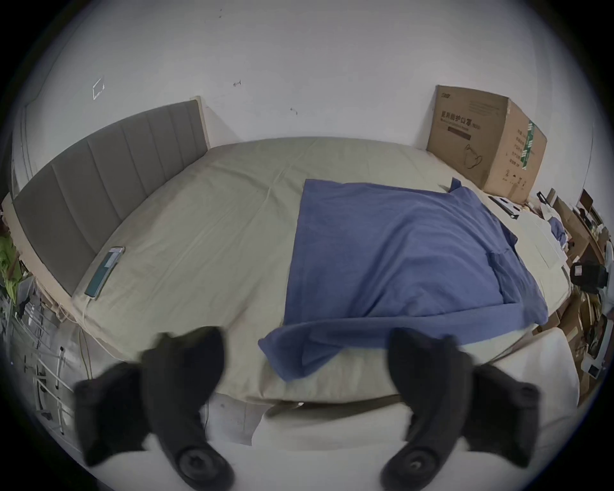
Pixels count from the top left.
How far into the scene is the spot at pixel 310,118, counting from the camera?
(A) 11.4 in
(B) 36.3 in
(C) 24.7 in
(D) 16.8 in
B
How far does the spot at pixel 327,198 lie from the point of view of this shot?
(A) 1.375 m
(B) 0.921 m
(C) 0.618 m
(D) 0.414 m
D
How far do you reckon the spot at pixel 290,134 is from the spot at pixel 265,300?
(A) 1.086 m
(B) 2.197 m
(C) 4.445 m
A
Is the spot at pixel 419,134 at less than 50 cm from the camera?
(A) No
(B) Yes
A
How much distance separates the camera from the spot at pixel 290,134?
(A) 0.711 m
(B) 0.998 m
B
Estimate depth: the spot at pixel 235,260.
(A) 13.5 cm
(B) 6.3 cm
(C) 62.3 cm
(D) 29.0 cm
D
